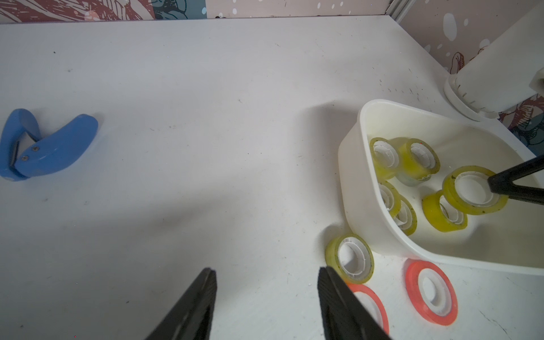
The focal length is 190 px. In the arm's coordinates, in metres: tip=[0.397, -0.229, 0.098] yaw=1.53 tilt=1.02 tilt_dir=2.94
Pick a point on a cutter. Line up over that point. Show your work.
Cutter: pixel (50, 146)
Where the gripper would land: (243, 279)
Gap right in the image ≈ -0.167 m
Gap up in the image ≈ 0.085 m
Image right, in the arm's axes = (cos(yaw), sin(yaw)) = (cos(1.53), sin(1.53)) = (0.041, 0.999)
Image up, in the arm's axes = (-sin(yaw), cos(yaw)) = (-0.999, 0.041)
Move = gap right × image right + gap up × image up = -0.167 × (0.041, 0.999) + 0.085 × (-0.999, 0.041) = (-0.092, -0.163) m
New position = tip + move = (0.397, -0.229) + (-0.092, -0.163) = (0.305, -0.392) m
Distance to move = √((-0.092)² + (-0.163)²) = 0.187 m
Lined up already (within 0.02 m)? 0.187 ≥ 0.02, so no
